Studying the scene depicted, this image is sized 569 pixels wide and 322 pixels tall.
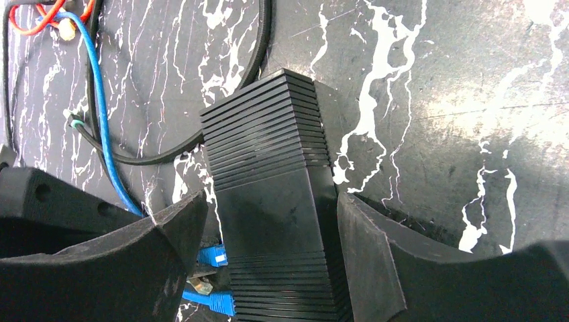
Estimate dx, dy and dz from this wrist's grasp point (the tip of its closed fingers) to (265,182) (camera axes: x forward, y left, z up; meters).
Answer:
(0.002, 0.002, 0.008)

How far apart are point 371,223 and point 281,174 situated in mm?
59

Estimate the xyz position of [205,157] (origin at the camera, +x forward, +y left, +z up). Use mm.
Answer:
(215, 59, 4)

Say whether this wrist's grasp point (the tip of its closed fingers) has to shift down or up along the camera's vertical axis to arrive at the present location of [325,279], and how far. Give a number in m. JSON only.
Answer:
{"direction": "down", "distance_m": 0.036}

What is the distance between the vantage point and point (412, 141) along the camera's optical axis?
0.134 metres

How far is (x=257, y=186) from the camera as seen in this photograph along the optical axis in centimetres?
15.4

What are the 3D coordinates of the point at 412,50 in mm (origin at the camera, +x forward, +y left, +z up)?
(133, -59, 52)

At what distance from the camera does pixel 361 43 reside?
14.7cm

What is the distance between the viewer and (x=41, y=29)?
1.230 ft

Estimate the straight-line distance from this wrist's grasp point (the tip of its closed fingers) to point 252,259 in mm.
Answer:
37

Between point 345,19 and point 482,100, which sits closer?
point 482,100

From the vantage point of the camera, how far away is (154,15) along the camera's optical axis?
250 millimetres

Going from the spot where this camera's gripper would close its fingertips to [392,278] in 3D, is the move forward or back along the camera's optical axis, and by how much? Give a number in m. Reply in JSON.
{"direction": "back", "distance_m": 0.075}

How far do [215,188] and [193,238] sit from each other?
48mm

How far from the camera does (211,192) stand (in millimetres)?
212

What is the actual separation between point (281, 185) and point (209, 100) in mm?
101

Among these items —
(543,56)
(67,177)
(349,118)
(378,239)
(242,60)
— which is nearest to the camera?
(378,239)

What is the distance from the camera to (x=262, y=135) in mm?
153

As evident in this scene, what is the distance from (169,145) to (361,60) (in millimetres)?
168

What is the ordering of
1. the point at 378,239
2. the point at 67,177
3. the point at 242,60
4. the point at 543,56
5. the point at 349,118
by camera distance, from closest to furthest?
1. the point at 378,239
2. the point at 543,56
3. the point at 349,118
4. the point at 242,60
5. the point at 67,177

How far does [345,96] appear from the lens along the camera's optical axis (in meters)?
0.152

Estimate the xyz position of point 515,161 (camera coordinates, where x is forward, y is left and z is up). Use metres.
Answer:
(0.112, -0.090, 0.001)

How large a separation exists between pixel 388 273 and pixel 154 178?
8.90 inches

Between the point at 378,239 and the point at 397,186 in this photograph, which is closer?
the point at 378,239

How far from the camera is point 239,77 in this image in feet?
0.638

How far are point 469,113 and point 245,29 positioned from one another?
0.142 meters

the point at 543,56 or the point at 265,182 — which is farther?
the point at 265,182
